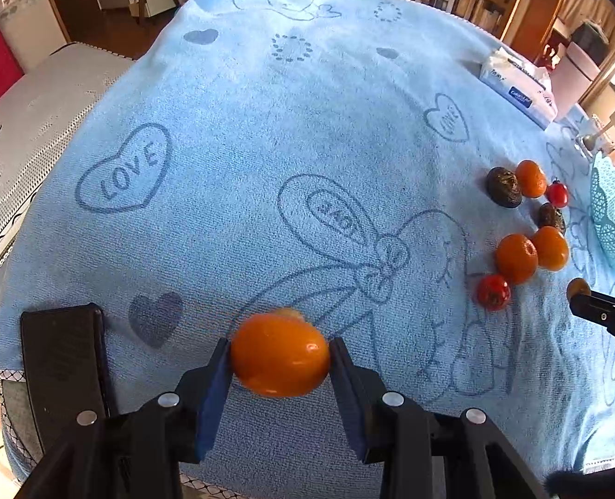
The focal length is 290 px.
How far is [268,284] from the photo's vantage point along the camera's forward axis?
0.561ft

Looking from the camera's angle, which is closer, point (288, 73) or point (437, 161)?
point (437, 161)

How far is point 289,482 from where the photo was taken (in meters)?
0.124

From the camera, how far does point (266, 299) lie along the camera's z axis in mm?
167

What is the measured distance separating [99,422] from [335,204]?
186 millimetres

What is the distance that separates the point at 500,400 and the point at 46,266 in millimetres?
337

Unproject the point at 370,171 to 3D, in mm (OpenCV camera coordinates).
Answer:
(50, -62, 216)

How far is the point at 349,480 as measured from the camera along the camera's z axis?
12.8cm

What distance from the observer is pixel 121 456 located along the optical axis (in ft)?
0.167

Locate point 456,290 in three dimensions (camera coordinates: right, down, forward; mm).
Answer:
(107, 27, 183)

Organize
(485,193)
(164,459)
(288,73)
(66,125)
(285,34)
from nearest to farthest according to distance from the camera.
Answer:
(164,459) < (485,193) < (288,73) < (285,34) < (66,125)

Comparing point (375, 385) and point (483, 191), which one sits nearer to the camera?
point (375, 385)

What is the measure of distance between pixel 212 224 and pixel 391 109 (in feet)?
0.664

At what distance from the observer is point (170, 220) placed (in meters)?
0.167

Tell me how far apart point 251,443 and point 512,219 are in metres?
0.280

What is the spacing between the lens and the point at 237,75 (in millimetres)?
224

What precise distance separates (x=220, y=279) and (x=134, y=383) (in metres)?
0.087

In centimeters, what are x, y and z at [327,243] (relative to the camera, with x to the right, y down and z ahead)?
(1.3, -0.4, 18.6)

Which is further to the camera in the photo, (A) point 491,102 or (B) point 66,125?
(B) point 66,125

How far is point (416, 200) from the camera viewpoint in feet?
0.688

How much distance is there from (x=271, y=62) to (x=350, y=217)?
0.193m

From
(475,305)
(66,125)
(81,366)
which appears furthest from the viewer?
(66,125)

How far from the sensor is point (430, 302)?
0.578 feet
